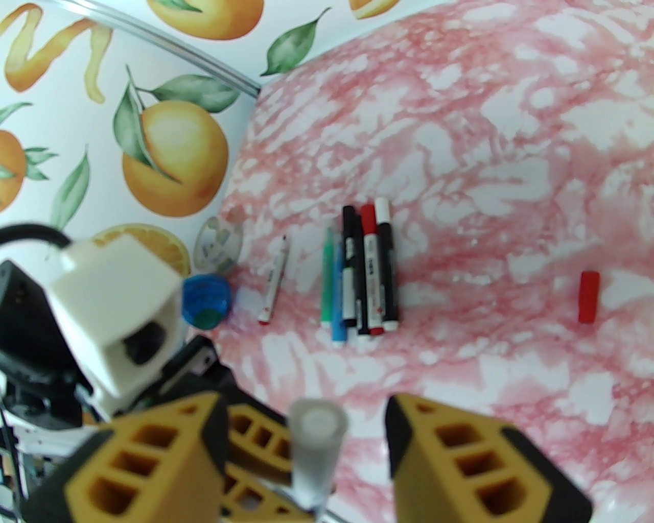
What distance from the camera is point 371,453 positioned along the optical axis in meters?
0.289

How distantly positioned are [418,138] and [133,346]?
0.362 meters

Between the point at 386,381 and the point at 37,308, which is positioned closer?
the point at 37,308

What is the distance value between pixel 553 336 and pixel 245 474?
0.234 meters

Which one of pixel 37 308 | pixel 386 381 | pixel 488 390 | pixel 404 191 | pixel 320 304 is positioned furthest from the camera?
pixel 320 304

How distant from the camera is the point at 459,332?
0.269m

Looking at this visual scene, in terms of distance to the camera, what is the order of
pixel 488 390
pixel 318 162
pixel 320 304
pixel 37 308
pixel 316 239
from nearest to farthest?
pixel 37 308
pixel 488 390
pixel 320 304
pixel 316 239
pixel 318 162

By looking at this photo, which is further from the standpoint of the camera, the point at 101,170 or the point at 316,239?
the point at 101,170

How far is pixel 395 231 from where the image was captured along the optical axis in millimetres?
355

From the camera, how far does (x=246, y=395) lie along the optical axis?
0.507 feet

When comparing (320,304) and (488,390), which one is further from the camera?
(320,304)

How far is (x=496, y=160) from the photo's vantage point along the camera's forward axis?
282 millimetres

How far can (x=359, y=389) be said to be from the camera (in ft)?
1.076

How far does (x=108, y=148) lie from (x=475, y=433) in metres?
0.772

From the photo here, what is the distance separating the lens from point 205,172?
0.772 m

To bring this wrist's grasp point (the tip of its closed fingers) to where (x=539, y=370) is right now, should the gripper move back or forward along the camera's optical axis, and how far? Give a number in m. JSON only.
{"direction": "forward", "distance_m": 0.112}

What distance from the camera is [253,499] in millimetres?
115

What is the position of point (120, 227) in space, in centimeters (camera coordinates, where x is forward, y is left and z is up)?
(65.5, 40.1, 4.2)

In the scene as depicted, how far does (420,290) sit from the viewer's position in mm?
313

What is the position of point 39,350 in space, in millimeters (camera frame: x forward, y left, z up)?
(131, 145, -56)

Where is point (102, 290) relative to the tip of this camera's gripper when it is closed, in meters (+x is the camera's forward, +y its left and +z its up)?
(0.000, 0.065, 0.035)

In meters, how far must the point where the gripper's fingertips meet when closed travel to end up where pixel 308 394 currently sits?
0.313

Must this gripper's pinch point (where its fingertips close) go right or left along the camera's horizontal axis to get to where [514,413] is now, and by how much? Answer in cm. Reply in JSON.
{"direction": "right", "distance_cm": 16.3}

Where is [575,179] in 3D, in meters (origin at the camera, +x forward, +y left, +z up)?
(0.215, -0.229, 0.057)

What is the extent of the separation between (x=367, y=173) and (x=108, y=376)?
1.234ft

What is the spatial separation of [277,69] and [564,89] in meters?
0.658

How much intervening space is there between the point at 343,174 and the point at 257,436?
1.198ft
